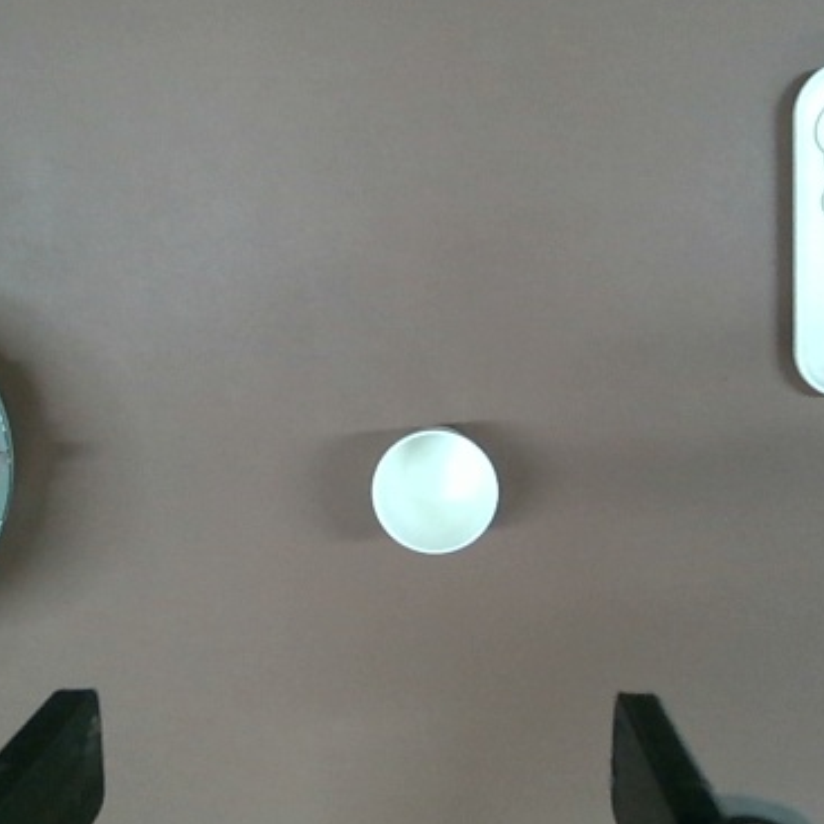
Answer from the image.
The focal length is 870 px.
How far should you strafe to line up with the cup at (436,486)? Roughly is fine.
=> 3 cm right
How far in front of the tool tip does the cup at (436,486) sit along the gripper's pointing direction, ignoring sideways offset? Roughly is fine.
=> 40 cm
